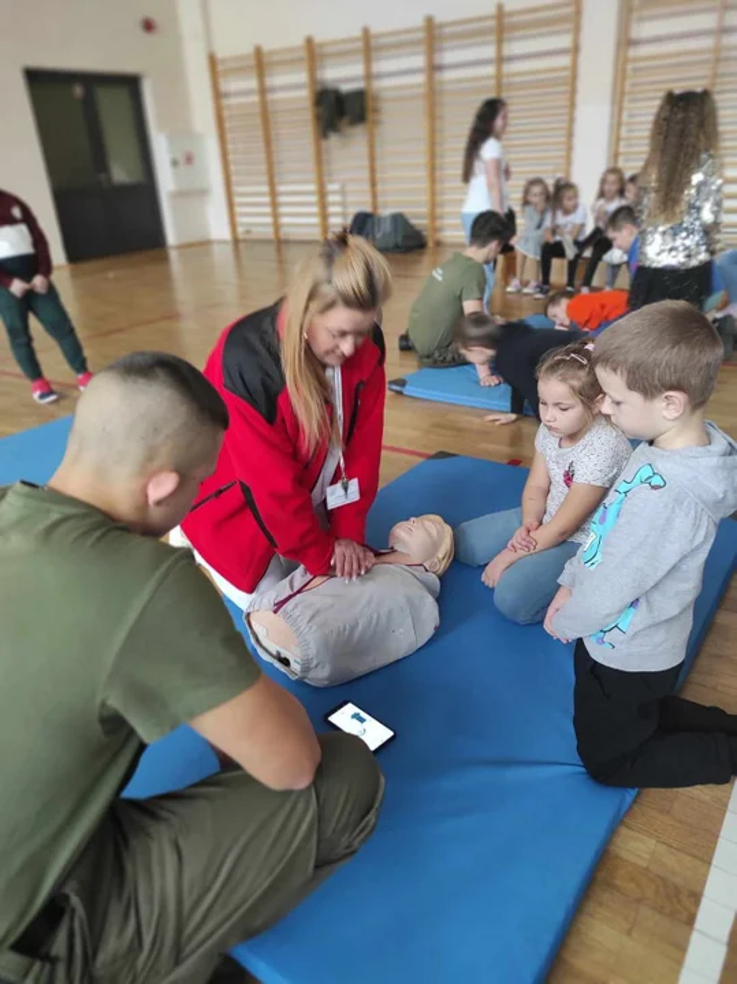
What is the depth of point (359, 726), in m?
1.567
